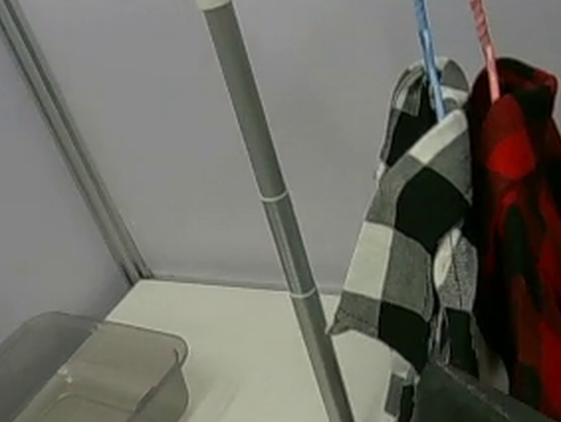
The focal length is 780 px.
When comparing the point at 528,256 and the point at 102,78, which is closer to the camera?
the point at 528,256

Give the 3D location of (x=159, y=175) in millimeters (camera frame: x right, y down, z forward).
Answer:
(-177, -51, 1126)

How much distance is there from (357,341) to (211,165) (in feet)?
1.013

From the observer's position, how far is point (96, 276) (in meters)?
1.217

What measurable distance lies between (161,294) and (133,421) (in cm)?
36.9

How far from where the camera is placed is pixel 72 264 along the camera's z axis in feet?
3.855

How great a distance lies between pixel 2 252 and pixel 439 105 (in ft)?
2.643

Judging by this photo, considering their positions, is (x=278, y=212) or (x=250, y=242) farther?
(x=250, y=242)

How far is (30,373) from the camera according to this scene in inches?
41.38

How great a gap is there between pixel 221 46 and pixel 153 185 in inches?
25.11

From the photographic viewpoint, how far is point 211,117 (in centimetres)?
101.0

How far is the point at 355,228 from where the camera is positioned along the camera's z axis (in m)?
1.010

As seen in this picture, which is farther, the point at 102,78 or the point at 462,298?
the point at 102,78

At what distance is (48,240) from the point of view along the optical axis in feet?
3.725

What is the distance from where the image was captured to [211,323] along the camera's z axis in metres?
1.085

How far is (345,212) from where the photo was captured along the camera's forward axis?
3.283ft

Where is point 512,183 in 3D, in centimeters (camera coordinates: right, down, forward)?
(10.9, -1.3, 38.2)
